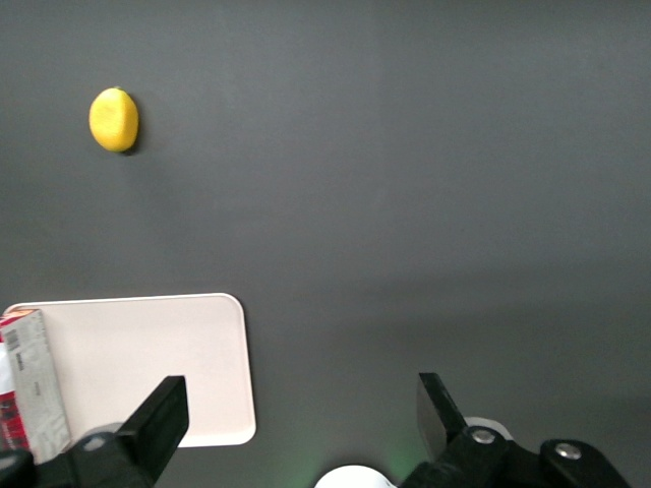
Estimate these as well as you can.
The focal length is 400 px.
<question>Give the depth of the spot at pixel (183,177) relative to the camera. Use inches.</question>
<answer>21.6 in</answer>
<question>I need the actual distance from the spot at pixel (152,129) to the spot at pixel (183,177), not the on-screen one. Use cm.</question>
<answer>7.5 cm</answer>
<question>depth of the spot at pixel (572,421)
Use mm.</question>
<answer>640 mm</answer>
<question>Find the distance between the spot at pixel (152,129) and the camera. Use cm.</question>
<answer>53.4 cm</answer>
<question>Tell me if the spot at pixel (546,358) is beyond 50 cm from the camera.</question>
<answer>Yes</answer>
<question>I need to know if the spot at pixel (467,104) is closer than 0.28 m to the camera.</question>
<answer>No</answer>
